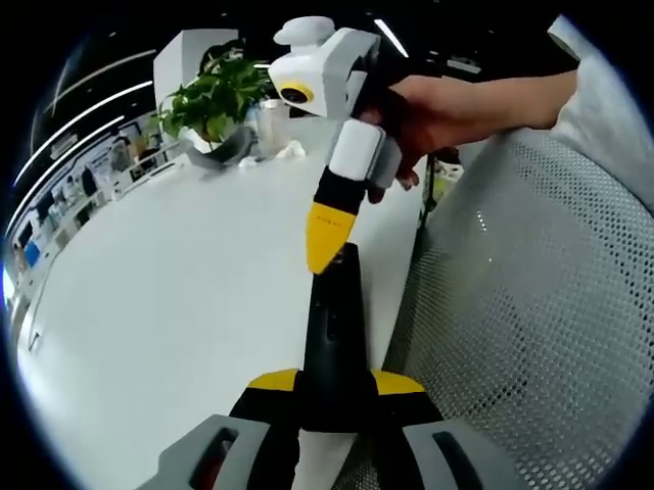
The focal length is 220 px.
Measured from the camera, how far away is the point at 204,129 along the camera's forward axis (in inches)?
15.32

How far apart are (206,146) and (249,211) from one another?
0.38 m

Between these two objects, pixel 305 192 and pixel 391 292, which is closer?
pixel 391 292

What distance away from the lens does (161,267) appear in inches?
7.74

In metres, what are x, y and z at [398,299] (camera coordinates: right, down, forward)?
(0.047, 0.029, 0.164)

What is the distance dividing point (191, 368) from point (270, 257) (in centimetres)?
12.6

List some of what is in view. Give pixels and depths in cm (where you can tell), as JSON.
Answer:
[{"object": "slim black remote control", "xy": [331, 328], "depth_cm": 12.0}, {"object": "potted plant", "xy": [209, 97]}, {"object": "white table", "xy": [153, 285], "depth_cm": 17.6}]

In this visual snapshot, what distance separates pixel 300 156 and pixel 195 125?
11.90 inches

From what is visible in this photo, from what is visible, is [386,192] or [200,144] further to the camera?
[200,144]

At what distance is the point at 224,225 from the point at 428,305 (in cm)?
25.4

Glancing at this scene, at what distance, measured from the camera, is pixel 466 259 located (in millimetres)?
148

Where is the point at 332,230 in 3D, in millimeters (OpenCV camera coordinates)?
(-3, -19, 124)

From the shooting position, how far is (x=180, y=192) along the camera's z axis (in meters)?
0.36

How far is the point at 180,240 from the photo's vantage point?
23.4cm

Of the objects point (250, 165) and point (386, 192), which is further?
point (250, 165)

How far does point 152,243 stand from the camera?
233 mm

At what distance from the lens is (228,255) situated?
20.8cm

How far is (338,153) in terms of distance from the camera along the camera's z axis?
0.10 meters
